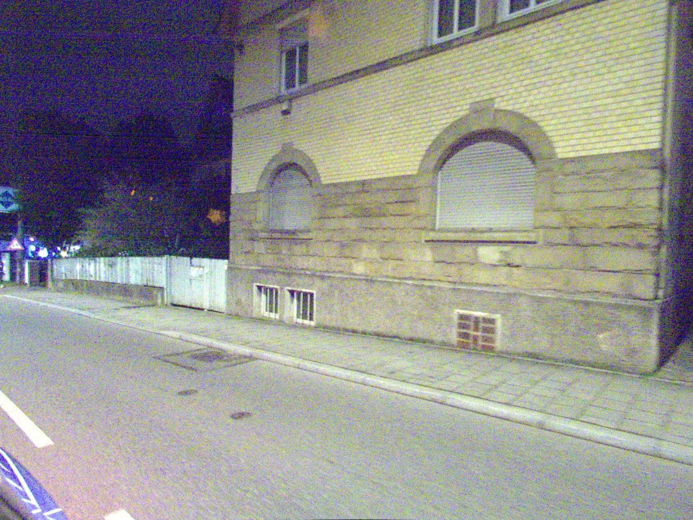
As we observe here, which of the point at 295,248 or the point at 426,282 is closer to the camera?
the point at 426,282

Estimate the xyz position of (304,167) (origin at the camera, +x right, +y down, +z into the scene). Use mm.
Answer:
(-937, -1990, 9661)

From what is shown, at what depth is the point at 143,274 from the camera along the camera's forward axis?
14.8 meters

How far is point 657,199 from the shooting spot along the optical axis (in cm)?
497

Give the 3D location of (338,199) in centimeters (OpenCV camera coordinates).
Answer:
(-16, -118, 859)

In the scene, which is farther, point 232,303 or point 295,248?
point 232,303

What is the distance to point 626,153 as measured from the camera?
5210mm

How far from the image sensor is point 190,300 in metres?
12.7

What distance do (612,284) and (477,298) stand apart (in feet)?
5.90

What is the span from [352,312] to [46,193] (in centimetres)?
3002

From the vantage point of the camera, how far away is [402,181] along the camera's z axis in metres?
7.50

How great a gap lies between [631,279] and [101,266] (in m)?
18.1

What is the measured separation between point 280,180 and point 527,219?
586 cm

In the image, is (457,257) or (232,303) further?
(232,303)

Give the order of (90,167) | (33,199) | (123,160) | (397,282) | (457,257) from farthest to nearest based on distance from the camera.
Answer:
(123,160)
(90,167)
(33,199)
(397,282)
(457,257)

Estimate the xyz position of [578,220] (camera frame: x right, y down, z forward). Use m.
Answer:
(3.03, -0.50, 5.56)

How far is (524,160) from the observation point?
6274 mm

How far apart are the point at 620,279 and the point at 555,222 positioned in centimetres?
106

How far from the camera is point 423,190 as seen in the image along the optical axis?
717cm

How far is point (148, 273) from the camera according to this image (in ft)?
47.4

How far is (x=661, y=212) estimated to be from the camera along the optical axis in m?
4.91

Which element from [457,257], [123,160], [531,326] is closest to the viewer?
[531,326]

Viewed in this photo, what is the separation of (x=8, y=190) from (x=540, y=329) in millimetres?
35217
